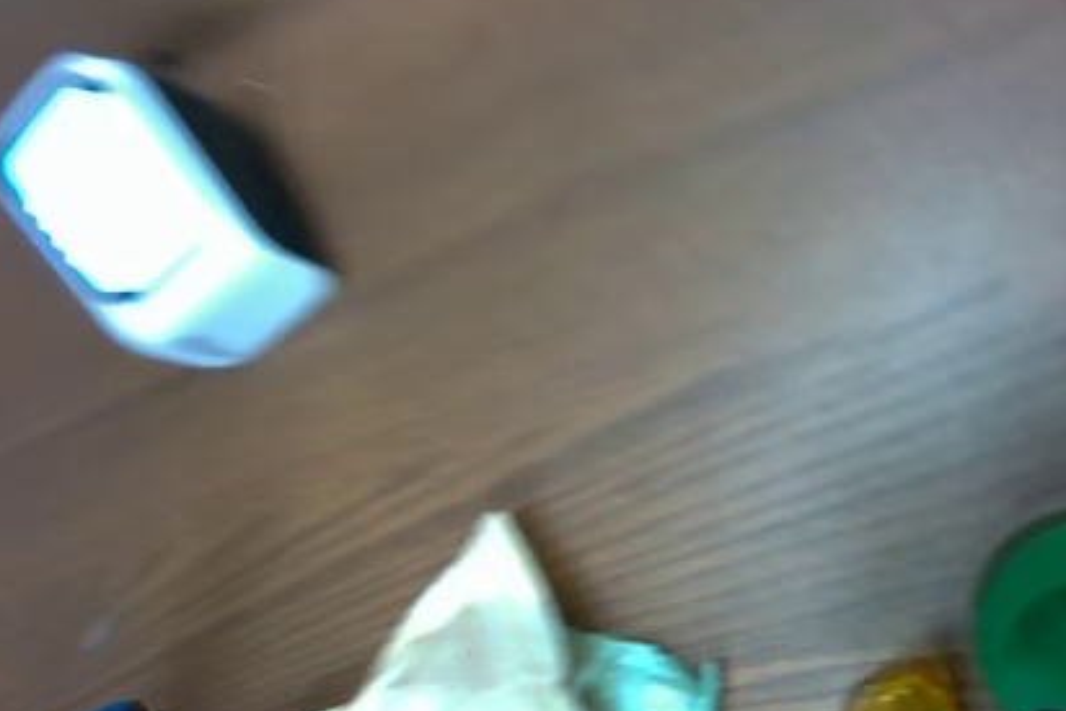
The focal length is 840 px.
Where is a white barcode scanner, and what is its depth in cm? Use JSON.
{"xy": [135, 184], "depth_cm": 36.3}
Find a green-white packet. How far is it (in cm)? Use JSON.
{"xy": [648, 696], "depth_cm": 33.4}
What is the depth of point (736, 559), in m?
0.338
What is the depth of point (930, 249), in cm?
30.4
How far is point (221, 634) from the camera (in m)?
0.455
